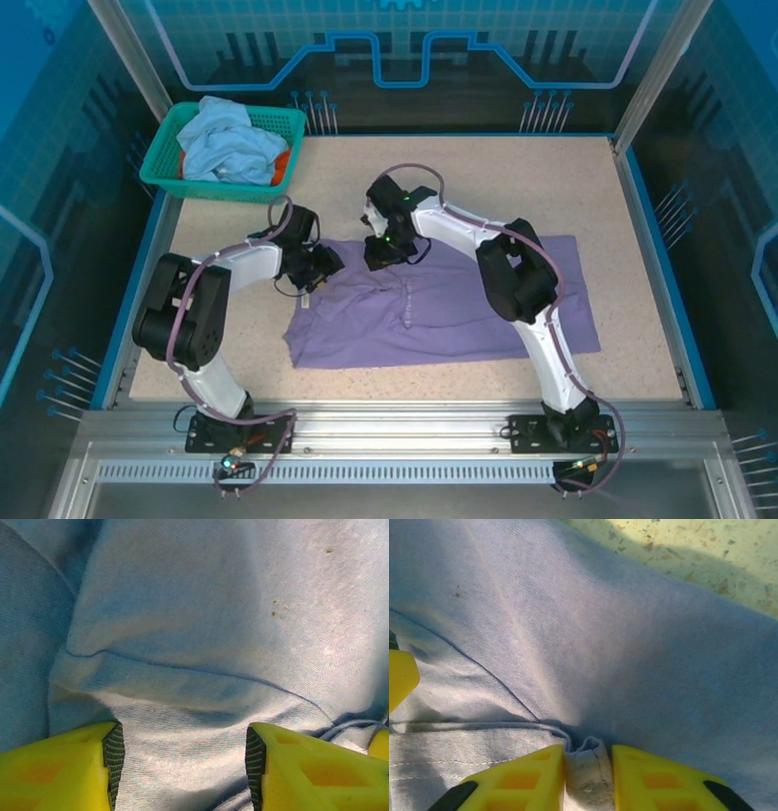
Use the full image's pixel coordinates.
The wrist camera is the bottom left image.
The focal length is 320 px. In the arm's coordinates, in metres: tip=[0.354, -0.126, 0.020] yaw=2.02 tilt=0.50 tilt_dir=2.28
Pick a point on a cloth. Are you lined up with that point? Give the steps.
Cloth: at (228, 587)
Going straight down, the gripper lands at: (176, 729)
Error right in the image ≈ 0.017 m
Error up in the image ≈ 0.042 m
Image right, in the arm's axes = (cos(yaw), sin(yaw)) = (cos(2.02), sin(2.02)) = (-0.434, 0.901)
Image up, in the arm's axes = (-sin(yaw), cos(yaw)) = (-0.901, -0.434)
Move = error right × image right + error up × image up = 0.017 × (-0.434, 0.901) + 0.042 × (-0.901, -0.434) = (-0.045, -0.003) m
Goal = tip + move = (0.354, -0.126) + (-0.045, -0.003) = (0.309, -0.129) m
Length of the move = √((-0.045)² + (-0.003)²) = 0.045 m
Lined up (within 0.02 m)? 0.045 ≥ 0.02, so no
